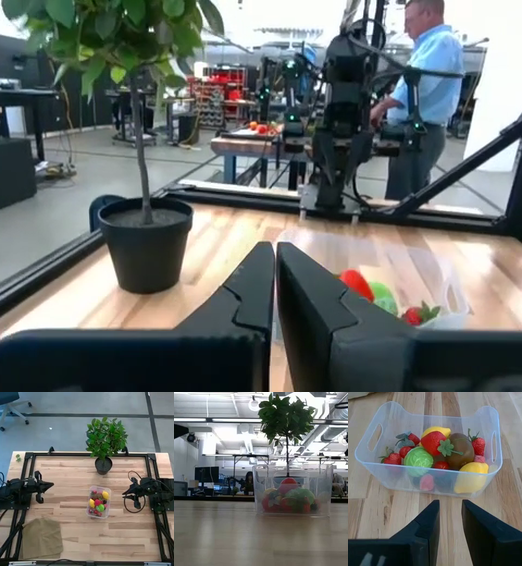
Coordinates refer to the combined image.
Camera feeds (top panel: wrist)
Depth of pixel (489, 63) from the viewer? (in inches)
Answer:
About 153.4 in
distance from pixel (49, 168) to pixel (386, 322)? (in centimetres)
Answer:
About 418.5 cm
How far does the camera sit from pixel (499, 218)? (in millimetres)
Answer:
About 712 mm
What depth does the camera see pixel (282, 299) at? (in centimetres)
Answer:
About 9.0 cm
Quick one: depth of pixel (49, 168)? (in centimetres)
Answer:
About 358.6 cm
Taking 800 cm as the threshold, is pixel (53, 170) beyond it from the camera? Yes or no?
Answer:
No
